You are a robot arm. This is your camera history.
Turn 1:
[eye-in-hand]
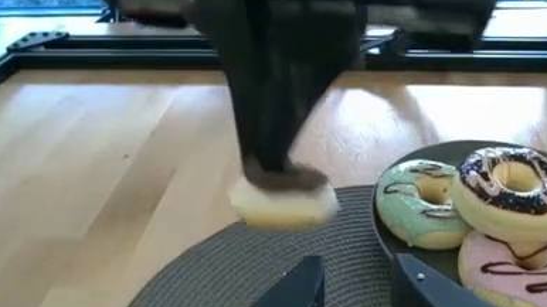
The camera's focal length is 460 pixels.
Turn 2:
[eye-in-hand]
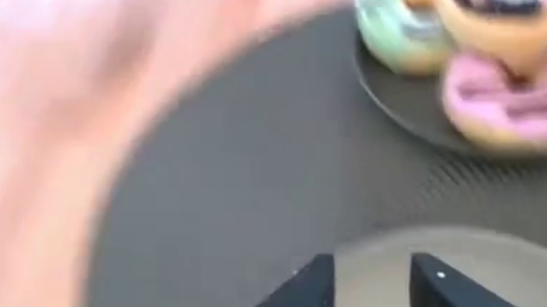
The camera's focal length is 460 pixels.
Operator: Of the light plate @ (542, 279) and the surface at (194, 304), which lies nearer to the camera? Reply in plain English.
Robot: Between the light plate @ (542, 279) and the surface at (194, 304), the one that comes first in depth is the light plate @ (542, 279).
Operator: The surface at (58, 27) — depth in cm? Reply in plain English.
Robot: The surface at (58, 27) has a depth from the camera of 45cm.
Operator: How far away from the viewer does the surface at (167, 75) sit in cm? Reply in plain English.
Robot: The z-distance from the camera to the surface at (167, 75) is 37cm.
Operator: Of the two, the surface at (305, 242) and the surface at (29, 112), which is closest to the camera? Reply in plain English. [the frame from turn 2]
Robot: Comparing the surface at (305, 242) with the surface at (29, 112), the nearer to the camera is the surface at (305, 242).
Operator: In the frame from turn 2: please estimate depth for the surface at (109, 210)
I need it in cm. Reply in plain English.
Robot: From the lens, the surface at (109, 210) is about 31cm away.
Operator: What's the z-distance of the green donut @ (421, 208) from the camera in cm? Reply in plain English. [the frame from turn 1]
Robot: The depth of the green donut @ (421, 208) is 32cm.
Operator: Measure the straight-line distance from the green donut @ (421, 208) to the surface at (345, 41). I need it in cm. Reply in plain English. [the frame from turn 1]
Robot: The green donut @ (421, 208) and the surface at (345, 41) sit about 16cm from each other.
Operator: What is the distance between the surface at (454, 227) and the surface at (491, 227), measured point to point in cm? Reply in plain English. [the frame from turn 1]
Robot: A string stretched from the surface at (454, 227) to the surface at (491, 227) would measure 3cm.
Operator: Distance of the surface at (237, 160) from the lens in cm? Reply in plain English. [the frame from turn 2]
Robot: Measured from the camera, the surface at (237, 160) is 31cm away.
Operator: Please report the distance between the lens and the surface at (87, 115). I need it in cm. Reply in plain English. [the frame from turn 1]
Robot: The distance between the lens and the surface at (87, 115) is 55cm.
